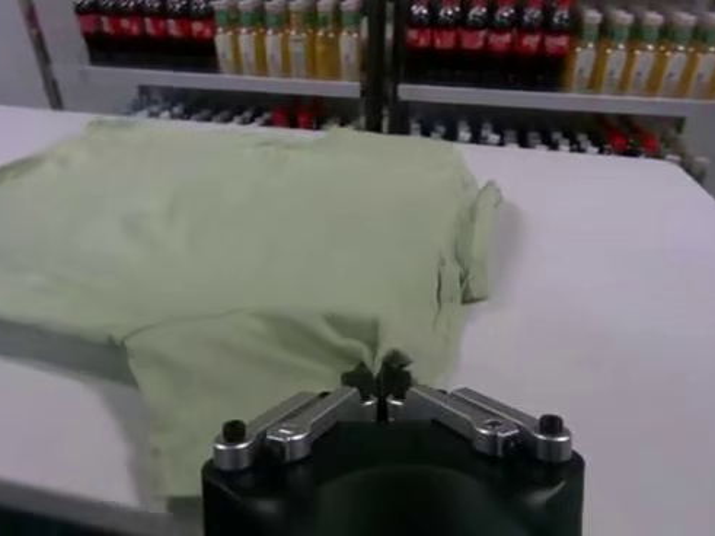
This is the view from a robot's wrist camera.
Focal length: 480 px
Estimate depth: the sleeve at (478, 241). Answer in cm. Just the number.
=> 40.7
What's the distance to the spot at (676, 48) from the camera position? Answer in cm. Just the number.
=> 119.1
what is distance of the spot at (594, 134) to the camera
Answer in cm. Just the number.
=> 143.7
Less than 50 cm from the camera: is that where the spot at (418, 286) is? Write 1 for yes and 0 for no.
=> 1
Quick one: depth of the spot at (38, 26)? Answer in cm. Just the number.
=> 138.5
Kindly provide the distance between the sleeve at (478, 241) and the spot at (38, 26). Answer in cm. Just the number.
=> 155.5
